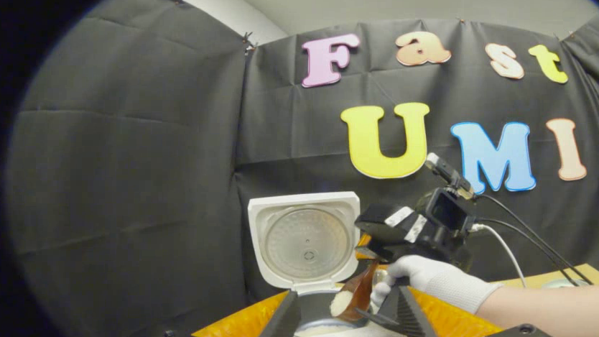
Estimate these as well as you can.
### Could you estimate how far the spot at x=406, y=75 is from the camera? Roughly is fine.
34 in

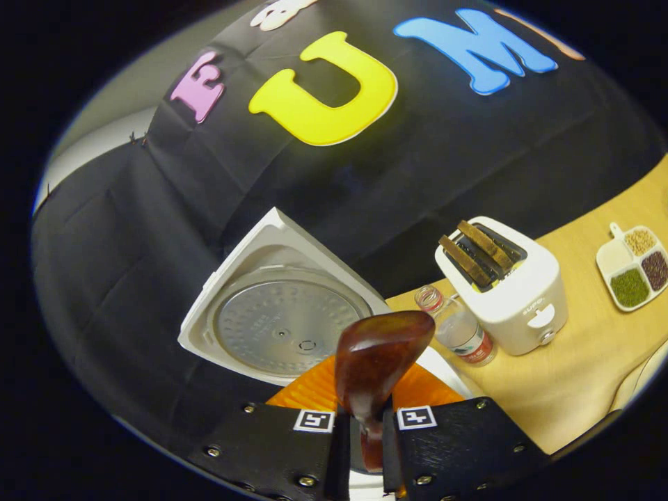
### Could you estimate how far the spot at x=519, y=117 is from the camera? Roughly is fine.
10 in

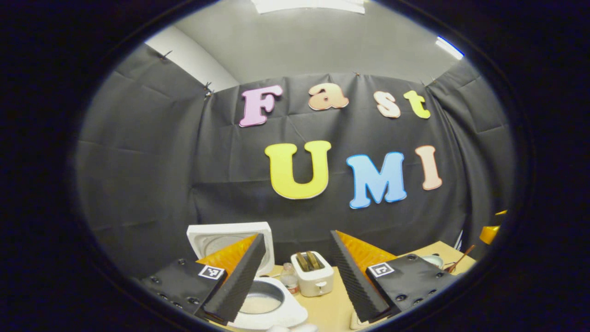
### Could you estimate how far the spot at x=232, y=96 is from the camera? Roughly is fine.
36 in

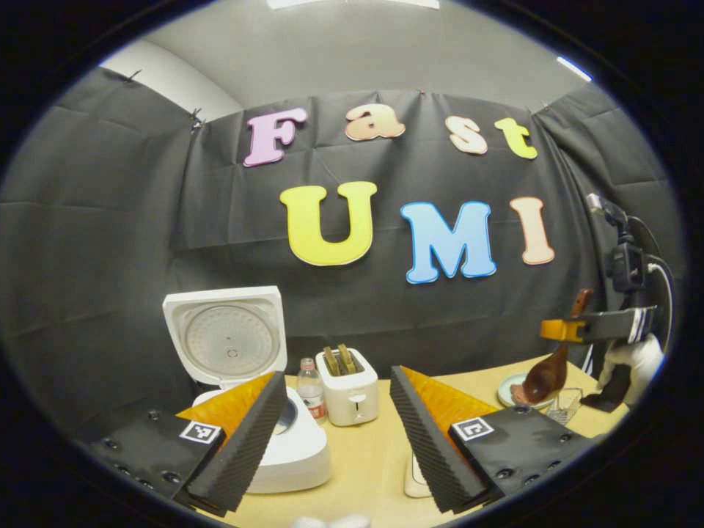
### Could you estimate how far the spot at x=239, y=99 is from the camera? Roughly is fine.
67 in

